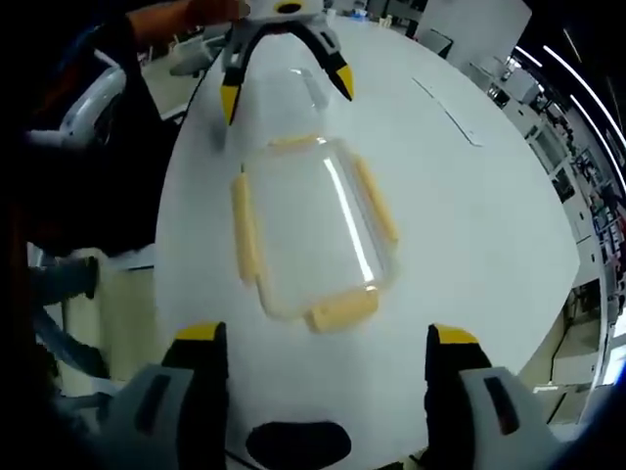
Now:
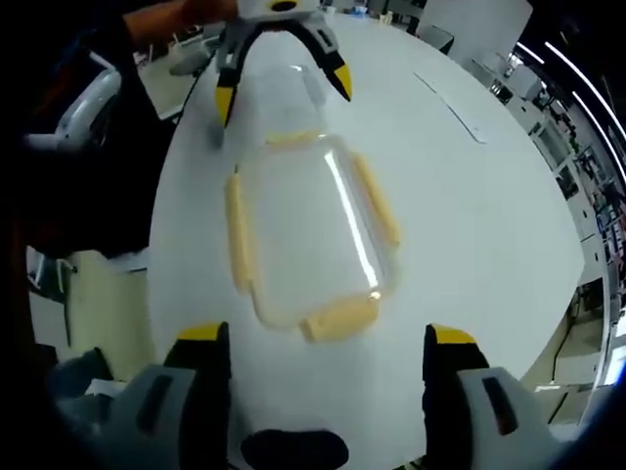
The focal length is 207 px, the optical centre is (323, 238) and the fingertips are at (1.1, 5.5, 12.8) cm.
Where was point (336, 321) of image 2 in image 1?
[338, 311]
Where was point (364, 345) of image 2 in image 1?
[364, 337]
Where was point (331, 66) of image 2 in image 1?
[333, 66]
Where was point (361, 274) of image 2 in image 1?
[358, 270]
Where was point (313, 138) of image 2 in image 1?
[315, 141]
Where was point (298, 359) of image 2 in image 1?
[302, 350]
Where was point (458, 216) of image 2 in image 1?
[453, 217]
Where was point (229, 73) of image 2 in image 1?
[234, 72]
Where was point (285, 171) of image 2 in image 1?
[287, 173]
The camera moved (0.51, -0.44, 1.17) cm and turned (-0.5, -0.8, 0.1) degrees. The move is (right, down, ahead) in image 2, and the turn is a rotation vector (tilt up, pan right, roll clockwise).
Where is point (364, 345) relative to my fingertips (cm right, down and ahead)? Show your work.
In image 1: (364, 337)
Lens distortion: too large to triangulate
Depth: about 16.8 cm
Right of the camera: about 3.7 cm
Down from the camera: about 9.8 cm
Offset = (right, down, depth) - fingertips = (3.7, 9.8, 16.8) - (1.1, 5.5, 12.8) = (2.6, 4.3, 4.0) cm
Between the fingers? no
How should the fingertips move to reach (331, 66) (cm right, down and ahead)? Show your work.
In image 1: (333, 66)
Lens distortion: too large to triangulate
Depth: about 17.7 cm
Right of the camera: about 0.8 cm
Down from the camera: about -19.9 cm
Offset = (right, down, depth) - fingertips = (0.8, -19.9, 17.7) - (1.1, 5.5, 12.8) = (-0.3, -25.4, 4.9) cm
Between the fingers? no
